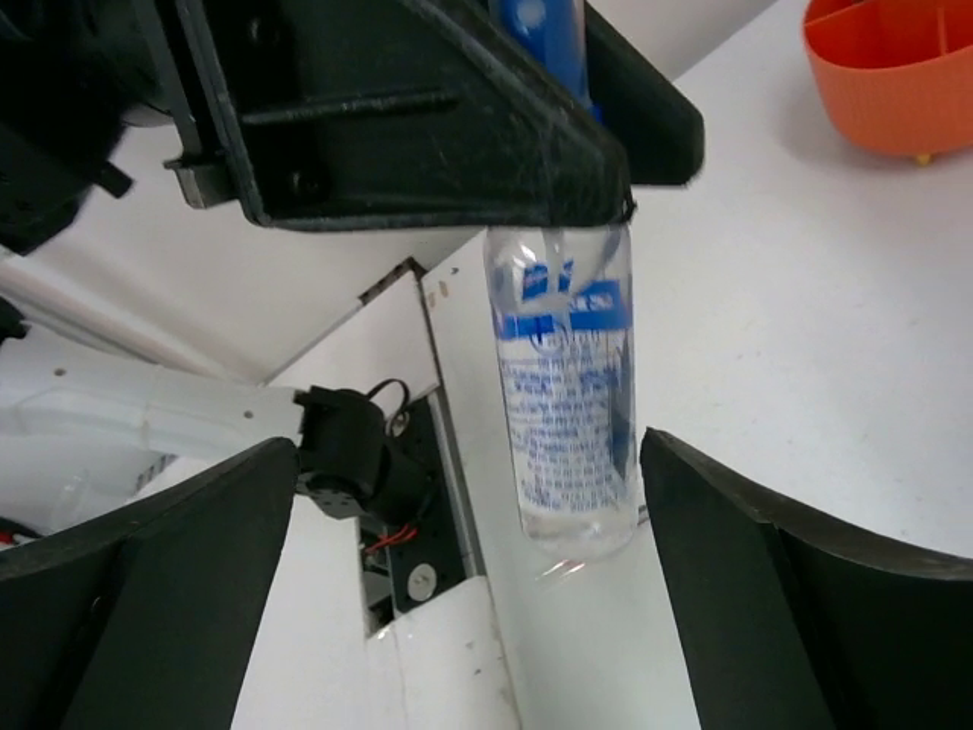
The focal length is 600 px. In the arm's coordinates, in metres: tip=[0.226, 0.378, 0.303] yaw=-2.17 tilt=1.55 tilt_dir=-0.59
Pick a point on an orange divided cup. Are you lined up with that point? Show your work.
Orange divided cup: at (923, 46)
Where the gripper would land, going straight down: (767, 660)
Offset right in the image ≈ 0.204 m
Offset up in the image ≈ 0.298 m
Image right, in the arm's axes = (cos(yaw), sin(yaw)) = (cos(-2.17), sin(-2.17)) = (-0.564, -0.826)
Image up, in the arm's axes = (-sin(yaw), cos(yaw)) = (0.826, -0.564)
Move = offset right · image right + offset up · image up = 0.204 · (-0.564, -0.826) + 0.298 · (0.826, -0.564) = (0.131, -0.337) m
Target = tip + move = (0.226, 0.378) + (0.131, -0.337) = (0.357, 0.041) m
Distance to move = √(0.131² + (-0.337)²) = 0.362 m
Lined up (within 0.02 m)? 0.362 ≥ 0.02, so no
